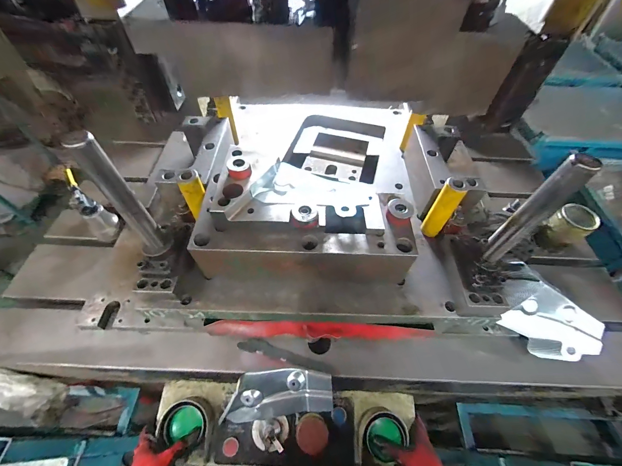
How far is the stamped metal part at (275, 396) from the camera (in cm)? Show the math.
Endpoints: (222, 413), (333, 399)
Physical size ≈ 21.7 cm
Apparent size = √((333 - 222)² + (413 - 399)²) = 112 px
Focal length ≈ 280 px
Distance = focal length · physical size / apparent size = 280 · 21.7 / 112 = 54.2 cm
